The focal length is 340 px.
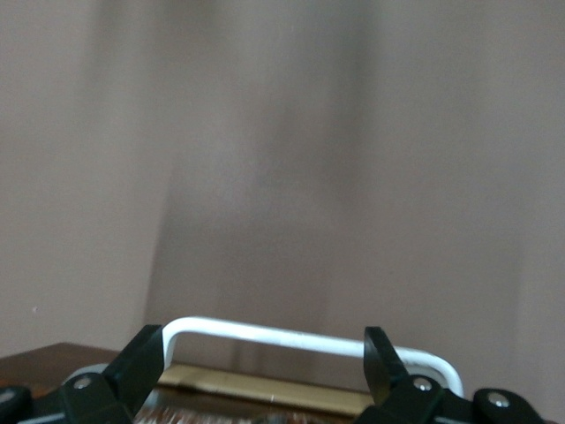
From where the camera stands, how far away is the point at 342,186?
1.100ft

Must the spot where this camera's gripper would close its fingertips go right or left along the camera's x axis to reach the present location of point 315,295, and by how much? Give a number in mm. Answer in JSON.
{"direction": "right", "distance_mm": 39}

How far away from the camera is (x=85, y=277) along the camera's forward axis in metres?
0.337

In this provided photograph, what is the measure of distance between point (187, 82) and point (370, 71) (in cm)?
18.7

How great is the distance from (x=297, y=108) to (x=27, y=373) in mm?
313

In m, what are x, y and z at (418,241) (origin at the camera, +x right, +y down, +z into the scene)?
(0.128, 0.025, 0.327)

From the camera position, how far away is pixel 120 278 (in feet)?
1.101

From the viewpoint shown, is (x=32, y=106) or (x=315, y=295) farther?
(x=32, y=106)

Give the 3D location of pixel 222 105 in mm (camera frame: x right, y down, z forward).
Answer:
(-64, -112, 348)

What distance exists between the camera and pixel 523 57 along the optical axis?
13.38 inches

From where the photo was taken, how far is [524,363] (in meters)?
0.311

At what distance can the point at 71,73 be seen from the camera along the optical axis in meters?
0.359

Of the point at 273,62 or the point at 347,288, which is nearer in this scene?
the point at 347,288

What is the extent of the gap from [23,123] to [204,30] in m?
0.213

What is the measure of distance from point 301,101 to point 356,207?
0.120 m

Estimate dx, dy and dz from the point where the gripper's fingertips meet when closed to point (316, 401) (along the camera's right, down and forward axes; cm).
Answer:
(3.0, 5.3, 4.6)

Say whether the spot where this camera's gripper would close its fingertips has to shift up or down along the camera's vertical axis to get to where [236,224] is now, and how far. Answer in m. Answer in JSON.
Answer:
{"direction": "up", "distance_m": 0.053}

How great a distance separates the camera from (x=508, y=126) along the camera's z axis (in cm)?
33.4

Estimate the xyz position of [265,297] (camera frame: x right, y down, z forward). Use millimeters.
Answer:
(-19, 78, 328)

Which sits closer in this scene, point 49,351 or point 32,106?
point 49,351

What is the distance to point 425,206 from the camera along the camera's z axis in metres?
0.330

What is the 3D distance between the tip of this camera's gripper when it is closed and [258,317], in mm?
166

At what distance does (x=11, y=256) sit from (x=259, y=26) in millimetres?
345

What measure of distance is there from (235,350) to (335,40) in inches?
12.75

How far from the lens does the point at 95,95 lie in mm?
355
